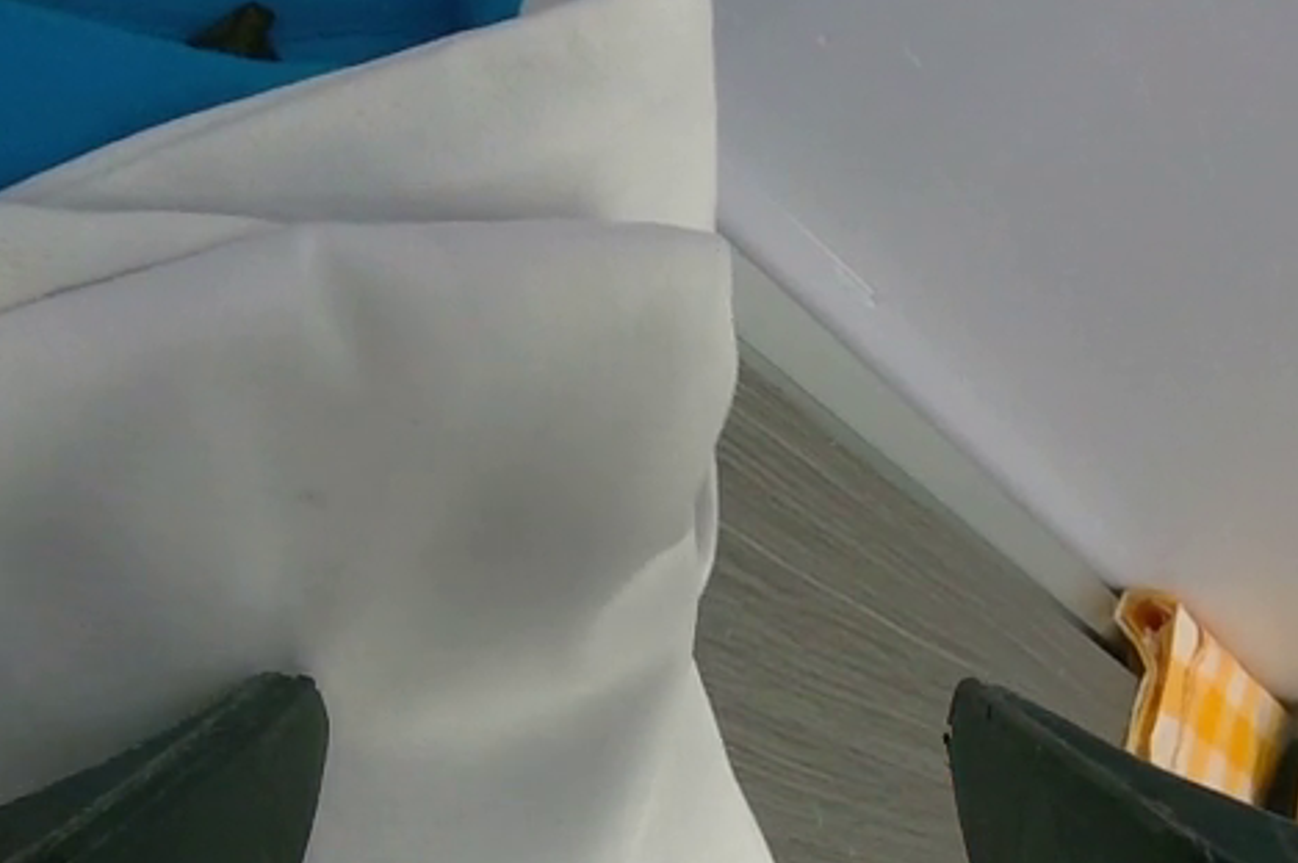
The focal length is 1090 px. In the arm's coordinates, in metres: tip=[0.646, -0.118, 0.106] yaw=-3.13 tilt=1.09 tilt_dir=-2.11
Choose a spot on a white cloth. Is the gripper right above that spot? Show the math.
White cloth: pixel (142, 430)
Going straight down, the gripper lands at: (574, 691)
Offset right in the image ≈ -0.059 m
Offset up in the image ≈ 0.034 m
Image right, in the arm's axes = (cos(yaw), sin(yaw)) = (cos(-3.13), sin(-3.13)) = (-1.000, -0.012)
Image up, in the arm's axes = (-sin(yaw), cos(yaw)) = (0.012, -1.000)
Move = offset right * image right + offset up * image up = -0.059 * (-1.000, -0.012) + 0.034 * (0.012, -1.000) = (0.059, -0.033) m
Target = tip + move = (0.646, -0.118) + (0.059, -0.033) = (0.705, -0.151) m
Length of the move = sqrt(0.059^2 + (-0.033)^2) = 0.068 m
Lined up (within 0.02 m)? 0.068 >= 0.02, so no
